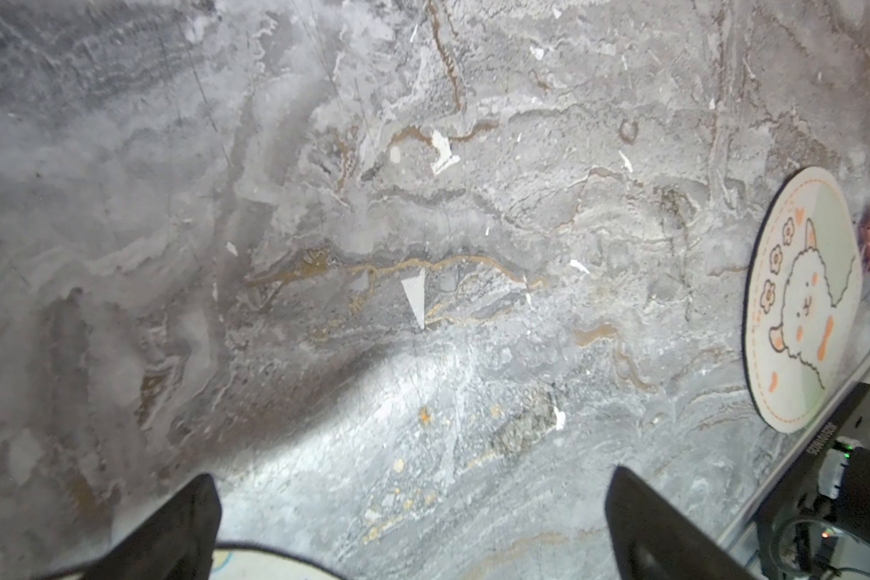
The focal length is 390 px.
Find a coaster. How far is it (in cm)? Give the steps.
Position in the image: (804, 282)
Opposite edges: (769, 425), (831, 175)
Apparent size = √((831 - 769)² + (425 - 175)²) = 258 px
Real size ≈ 17.9 cm
Depth = focal length × real size / apparent size = 390 × 17.9 / 258 = 27.1 cm
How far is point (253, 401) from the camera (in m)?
0.115
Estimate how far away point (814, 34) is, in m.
0.263
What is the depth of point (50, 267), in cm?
9.2
